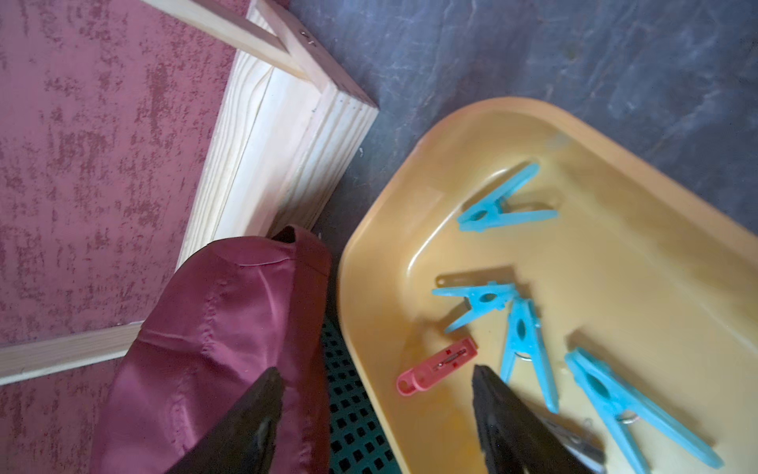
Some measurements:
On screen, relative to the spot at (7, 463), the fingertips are higher.
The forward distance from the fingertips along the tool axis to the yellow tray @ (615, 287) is 1.8 in.
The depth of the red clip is 6.3 in.
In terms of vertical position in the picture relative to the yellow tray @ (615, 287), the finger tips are further down.
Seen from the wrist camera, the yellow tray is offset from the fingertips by 4.8 in right.
